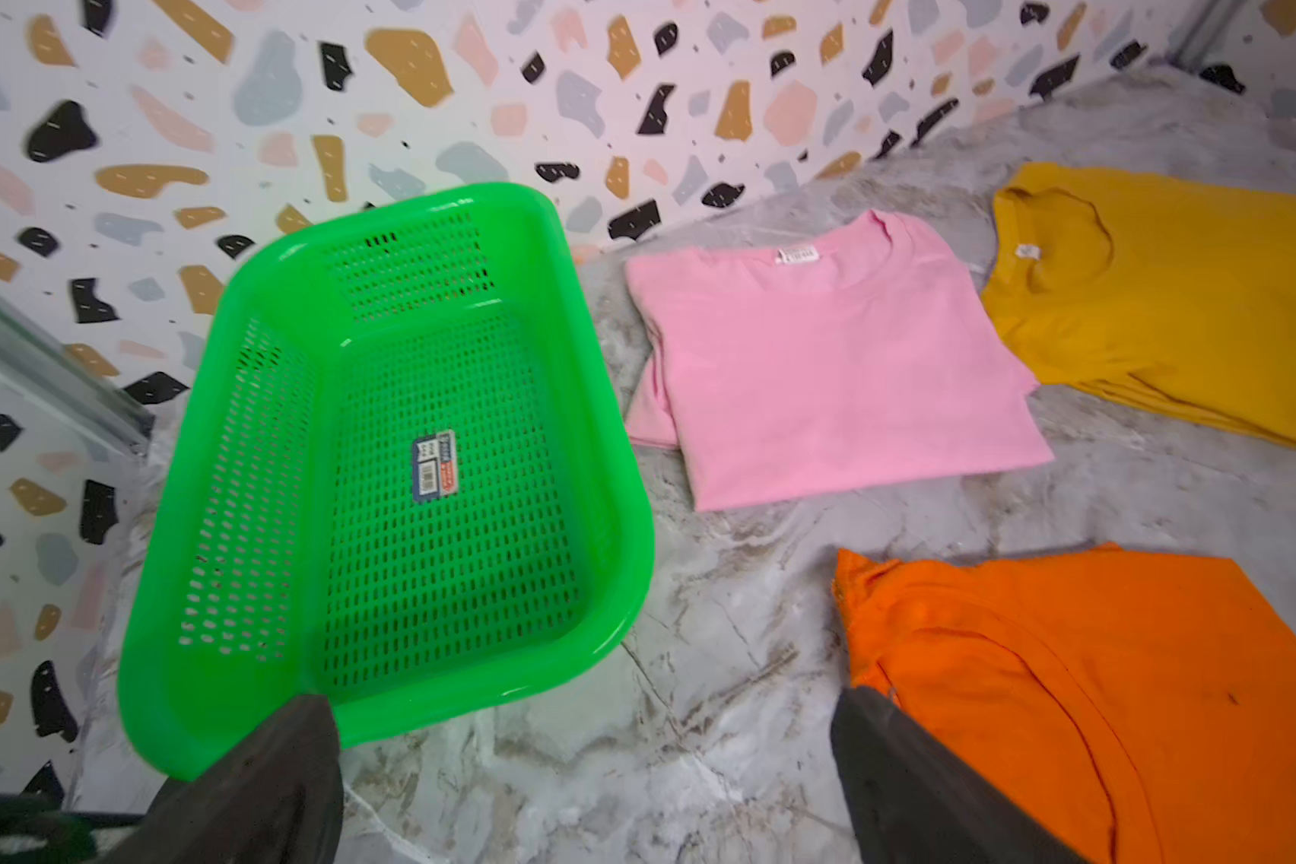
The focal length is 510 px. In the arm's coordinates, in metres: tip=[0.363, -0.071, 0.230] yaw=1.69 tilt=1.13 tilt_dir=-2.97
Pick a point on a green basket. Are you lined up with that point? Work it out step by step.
Green basket: at (623, 504)
Going straight down, the gripper lands at: (638, 798)
Offset right in the picture ≈ 0.004 m
Offset up in the picture ≈ 0.107 m
Picture right, in the arm's axes = (cos(yaw), sin(yaw)) = (cos(1.69), sin(1.69)) = (-0.119, 0.993)
Picture up, in the arm's axes = (-sin(yaw), cos(yaw)) = (-0.993, -0.119)
Move = offset right * picture right + offset up * picture up = 0.004 * (-0.119, 0.993) + 0.107 * (-0.993, -0.119) = (-0.107, -0.009) m
Target = tip + move = (0.363, -0.071) + (-0.107, -0.009) = (0.256, -0.080) m
Distance to move = sqrt((-0.107)^2 + (-0.009)^2) = 0.107 m
Lined up (within 0.02 m)? 0.107 >= 0.02, so no
